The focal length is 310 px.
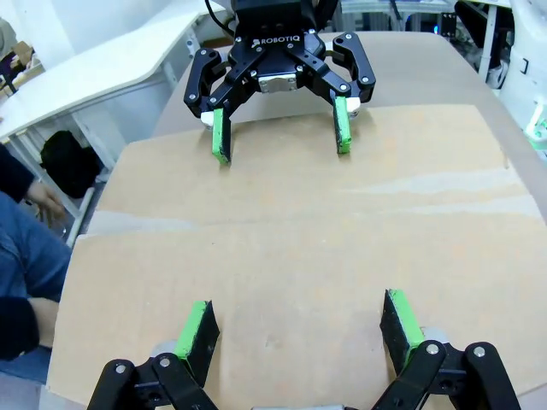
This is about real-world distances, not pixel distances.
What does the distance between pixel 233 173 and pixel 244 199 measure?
0.031 m

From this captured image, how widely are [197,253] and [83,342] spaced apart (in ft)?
0.304

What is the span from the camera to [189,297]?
16.2 centimetres

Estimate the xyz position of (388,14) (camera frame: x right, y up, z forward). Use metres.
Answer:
(0.590, 1.003, 1.290)

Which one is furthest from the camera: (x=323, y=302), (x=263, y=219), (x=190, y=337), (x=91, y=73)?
(x=91, y=73)

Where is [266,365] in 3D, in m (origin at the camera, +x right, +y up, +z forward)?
(-0.003, -0.073, 0.133)

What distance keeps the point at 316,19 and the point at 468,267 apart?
242 millimetres

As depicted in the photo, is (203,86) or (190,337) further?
(203,86)

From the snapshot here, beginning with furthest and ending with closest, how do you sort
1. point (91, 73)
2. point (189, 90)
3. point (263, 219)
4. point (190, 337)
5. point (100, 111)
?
point (100, 111) > point (91, 73) > point (189, 90) > point (263, 219) > point (190, 337)

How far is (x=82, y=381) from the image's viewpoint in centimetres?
13.5

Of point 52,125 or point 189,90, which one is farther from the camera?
point 52,125

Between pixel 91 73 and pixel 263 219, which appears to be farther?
pixel 91 73

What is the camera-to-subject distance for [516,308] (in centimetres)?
12.1

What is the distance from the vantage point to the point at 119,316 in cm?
16.0

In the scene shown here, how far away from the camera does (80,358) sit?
0.143 meters

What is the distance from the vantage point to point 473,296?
133mm

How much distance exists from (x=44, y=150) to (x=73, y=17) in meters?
0.893

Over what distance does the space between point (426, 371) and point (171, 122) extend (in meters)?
0.513

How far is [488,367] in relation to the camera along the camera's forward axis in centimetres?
7.1

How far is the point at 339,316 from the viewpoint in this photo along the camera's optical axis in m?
0.142

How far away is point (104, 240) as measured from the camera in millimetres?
200

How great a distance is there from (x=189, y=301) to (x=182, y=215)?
67 millimetres

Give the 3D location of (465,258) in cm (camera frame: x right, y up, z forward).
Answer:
(10.6, -2.7, 14.7)
